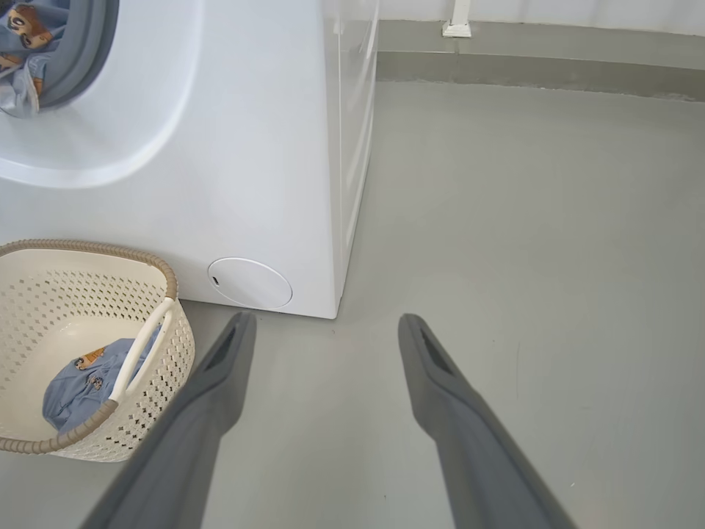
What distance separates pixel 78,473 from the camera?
Roughly 36.5 cm from the viewpoint.
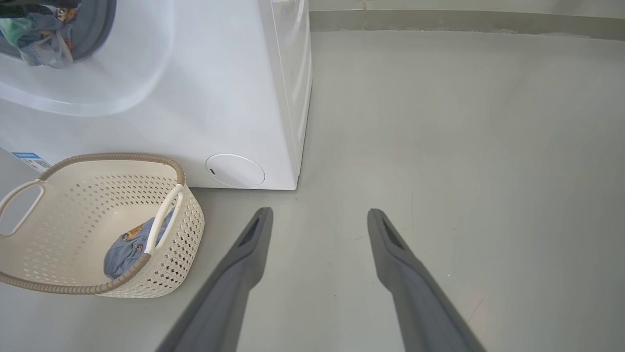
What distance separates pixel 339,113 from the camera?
Roughly 62.6 cm from the viewpoint.
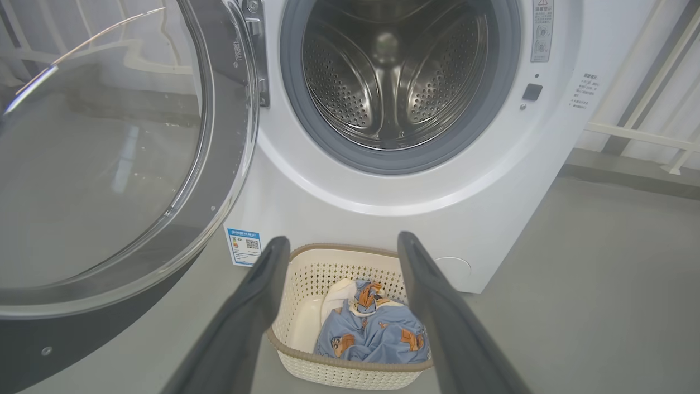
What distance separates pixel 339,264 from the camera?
Roughly 55.6 cm from the viewpoint.
